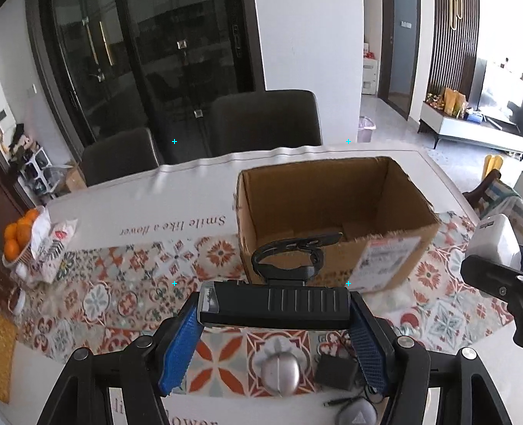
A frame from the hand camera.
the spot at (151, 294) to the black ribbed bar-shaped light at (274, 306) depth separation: 27.5 centimetres
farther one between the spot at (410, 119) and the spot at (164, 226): the spot at (410, 119)
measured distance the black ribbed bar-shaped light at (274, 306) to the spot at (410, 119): 301.8 centimetres
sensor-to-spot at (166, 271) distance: 40.4 centimetres
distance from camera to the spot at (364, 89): 302.2 centimetres
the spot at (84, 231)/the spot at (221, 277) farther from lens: the spot at (84, 231)
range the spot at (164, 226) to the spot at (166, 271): 12.2 centimetres
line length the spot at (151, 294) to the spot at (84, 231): 35.4 centimetres
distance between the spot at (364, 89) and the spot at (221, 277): 368.2 centimetres
